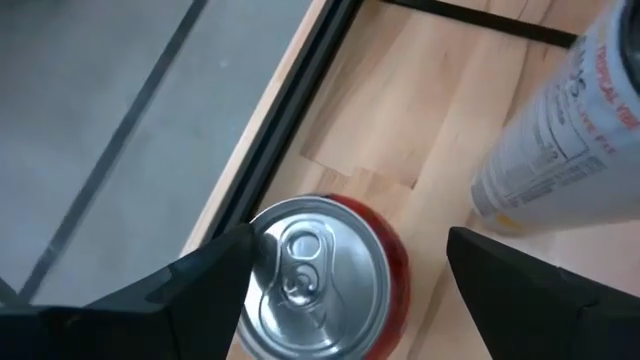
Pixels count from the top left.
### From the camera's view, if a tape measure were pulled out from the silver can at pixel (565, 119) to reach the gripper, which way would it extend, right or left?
Left.

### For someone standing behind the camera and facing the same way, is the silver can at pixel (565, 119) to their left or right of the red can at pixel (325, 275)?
Right.

